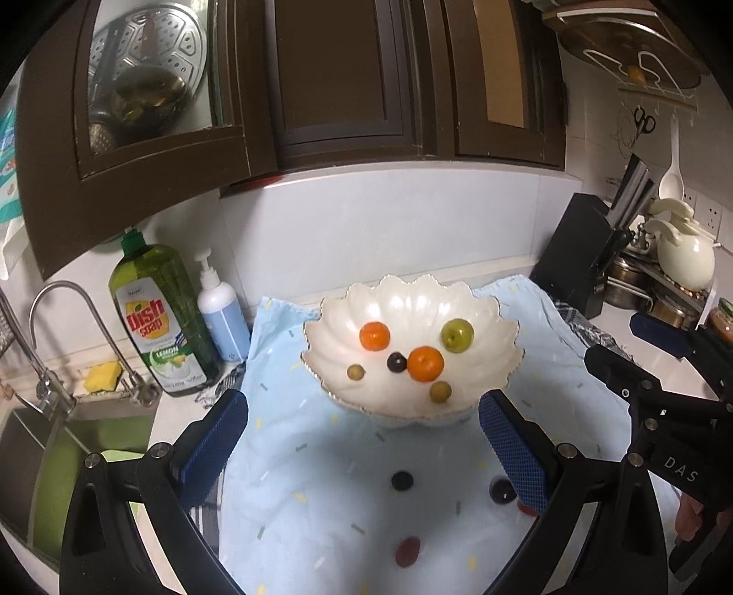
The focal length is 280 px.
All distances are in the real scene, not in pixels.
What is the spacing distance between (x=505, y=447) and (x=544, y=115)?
0.72 meters

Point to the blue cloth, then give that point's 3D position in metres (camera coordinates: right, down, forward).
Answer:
(321, 494), at (-0.042, 0.185, 0.237)

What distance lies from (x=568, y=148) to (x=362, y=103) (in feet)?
1.73

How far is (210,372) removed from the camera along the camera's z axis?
0.37 metres

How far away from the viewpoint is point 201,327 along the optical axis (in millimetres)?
350

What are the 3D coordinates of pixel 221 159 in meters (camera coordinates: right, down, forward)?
(-0.161, -0.172, 0.258)

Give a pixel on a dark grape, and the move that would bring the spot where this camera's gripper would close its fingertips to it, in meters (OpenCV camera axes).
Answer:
(396, 363), offset (0.044, 0.033, 0.230)

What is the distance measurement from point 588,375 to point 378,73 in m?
0.65

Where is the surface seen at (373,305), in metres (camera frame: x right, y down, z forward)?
(0.017, -0.010, 0.457)

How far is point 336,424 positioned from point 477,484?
174 mm

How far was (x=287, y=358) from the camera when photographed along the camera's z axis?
0.41 meters

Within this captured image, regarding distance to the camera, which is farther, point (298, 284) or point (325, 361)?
point (298, 284)

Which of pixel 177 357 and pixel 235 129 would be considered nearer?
pixel 235 129

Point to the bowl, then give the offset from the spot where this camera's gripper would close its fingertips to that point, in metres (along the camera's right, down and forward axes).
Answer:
(489, 336), offset (0.181, 0.001, 0.243)

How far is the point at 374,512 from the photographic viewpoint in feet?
0.72

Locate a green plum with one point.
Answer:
(457, 335)

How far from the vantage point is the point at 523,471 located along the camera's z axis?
67 millimetres

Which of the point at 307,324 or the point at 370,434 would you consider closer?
the point at 370,434

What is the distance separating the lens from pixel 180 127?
0.825 feet

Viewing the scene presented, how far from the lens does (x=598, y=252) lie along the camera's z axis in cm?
34.7

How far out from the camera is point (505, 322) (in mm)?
354
